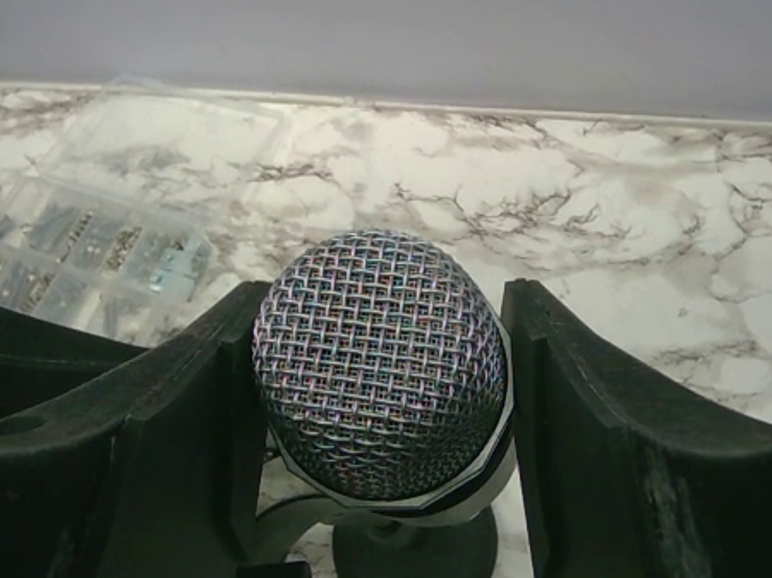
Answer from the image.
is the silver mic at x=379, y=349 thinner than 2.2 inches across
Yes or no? yes
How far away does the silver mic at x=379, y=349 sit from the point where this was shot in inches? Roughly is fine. 4 inches
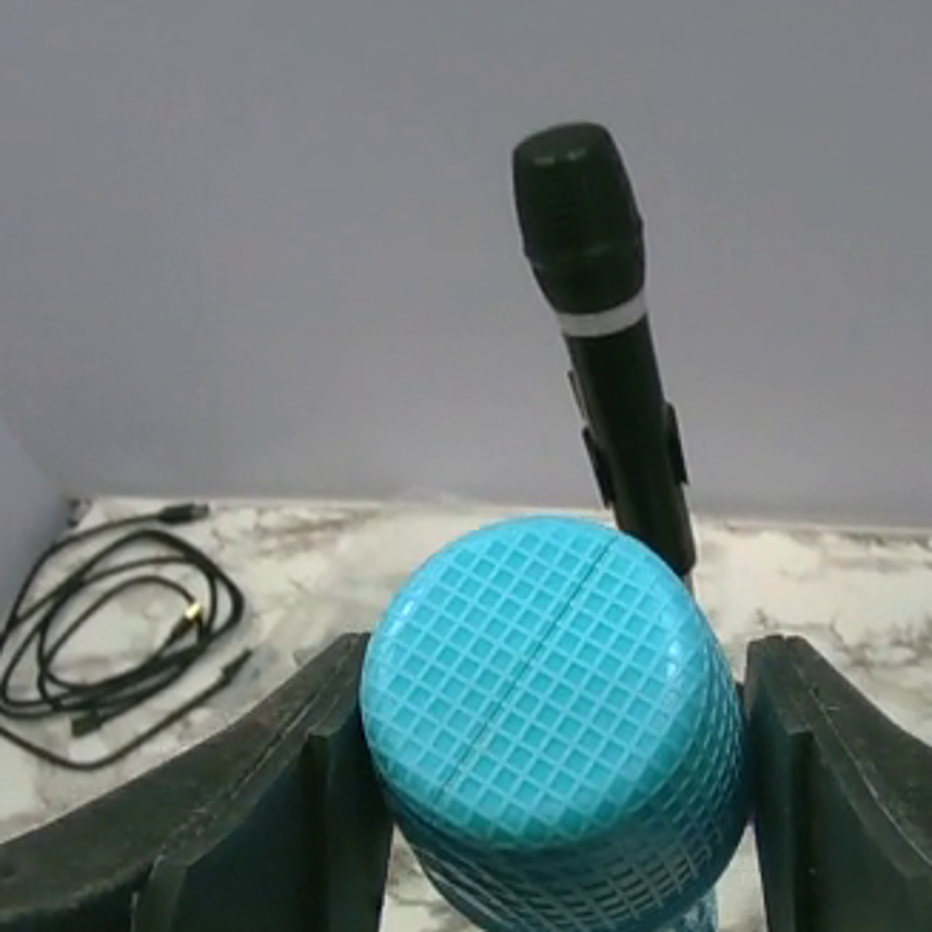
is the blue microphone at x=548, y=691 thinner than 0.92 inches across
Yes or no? no
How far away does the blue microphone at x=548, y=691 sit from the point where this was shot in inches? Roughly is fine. 4 inches
